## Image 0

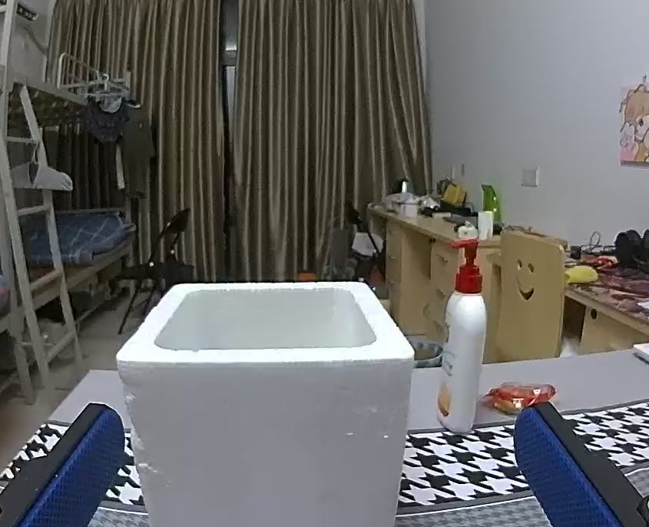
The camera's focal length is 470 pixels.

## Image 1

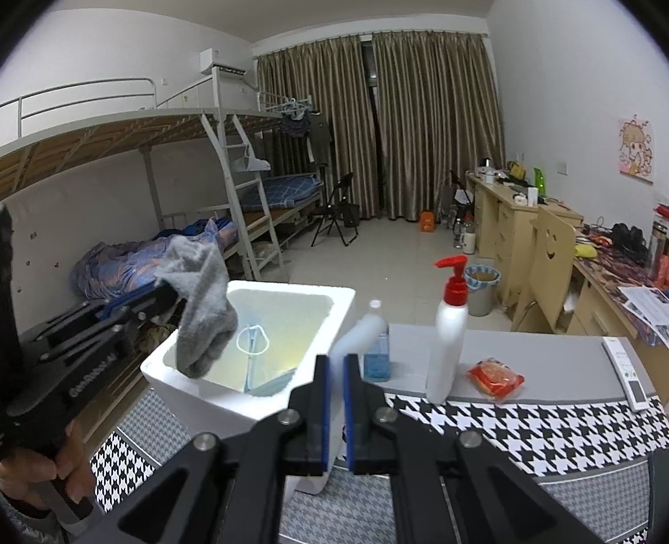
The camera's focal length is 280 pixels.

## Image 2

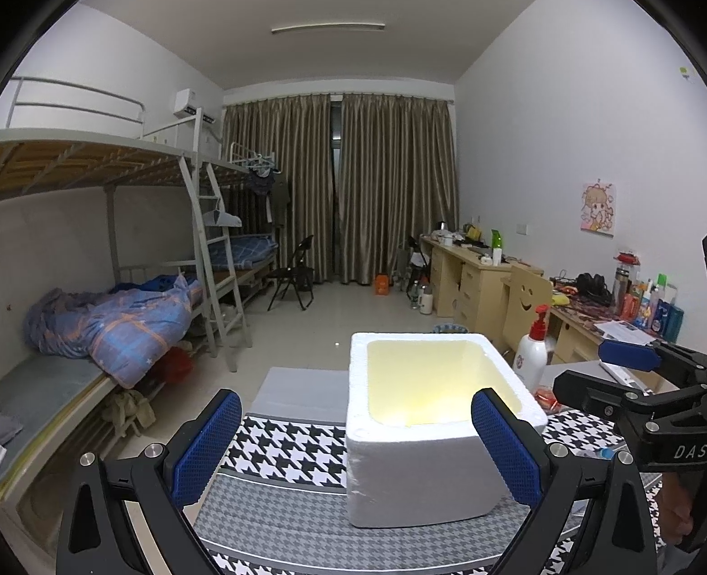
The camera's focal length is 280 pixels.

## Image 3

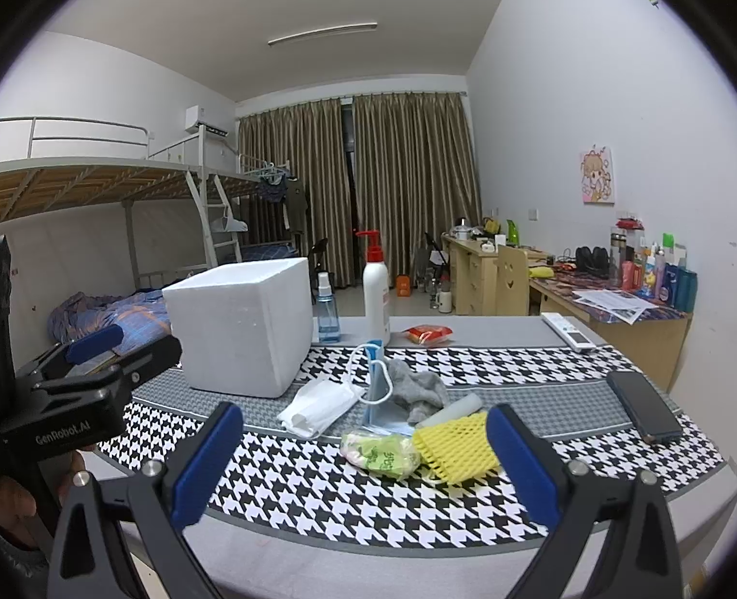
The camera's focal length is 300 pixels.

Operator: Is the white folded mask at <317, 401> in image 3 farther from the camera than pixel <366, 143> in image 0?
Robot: Nope
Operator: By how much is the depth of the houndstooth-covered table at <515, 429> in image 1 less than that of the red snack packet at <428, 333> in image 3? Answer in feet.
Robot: 0.8 ft
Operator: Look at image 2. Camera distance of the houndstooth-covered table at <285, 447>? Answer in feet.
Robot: About 1.1 ft
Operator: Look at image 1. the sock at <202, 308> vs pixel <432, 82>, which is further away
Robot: Pixel <432, 82>
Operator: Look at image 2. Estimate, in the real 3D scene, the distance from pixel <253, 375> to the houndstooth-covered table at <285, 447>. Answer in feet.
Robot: About 5.1 ft
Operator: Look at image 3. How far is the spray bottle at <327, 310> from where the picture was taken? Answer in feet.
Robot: About 1.7 ft
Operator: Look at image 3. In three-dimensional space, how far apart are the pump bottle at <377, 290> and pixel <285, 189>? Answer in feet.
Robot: About 9.7 ft
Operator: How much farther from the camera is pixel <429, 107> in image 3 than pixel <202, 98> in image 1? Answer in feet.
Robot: 2.9 ft
